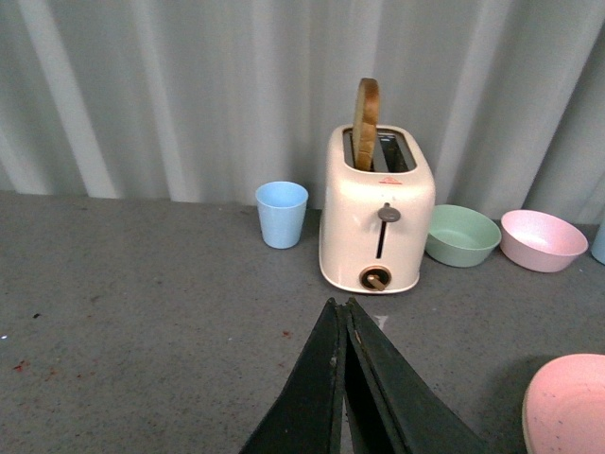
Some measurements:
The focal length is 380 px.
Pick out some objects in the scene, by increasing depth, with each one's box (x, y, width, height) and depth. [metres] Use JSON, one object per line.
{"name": "pink plate", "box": [523, 354, 82, 100], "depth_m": 0.375}
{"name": "pink toaster", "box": [320, 125, 115, 168], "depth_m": 0.434}
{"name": "bread slice", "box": [353, 79, 27, 92], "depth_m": 0.460}
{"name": "blue cup", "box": [591, 219, 14, 45], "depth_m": 0.599}
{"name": "blue cup", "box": [256, 182, 52, 67], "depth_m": 0.621}
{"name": "pink bowl", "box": [500, 210, 88, 62], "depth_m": 0.634}
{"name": "green bowl", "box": [425, 204, 77, 64], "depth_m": 0.647}

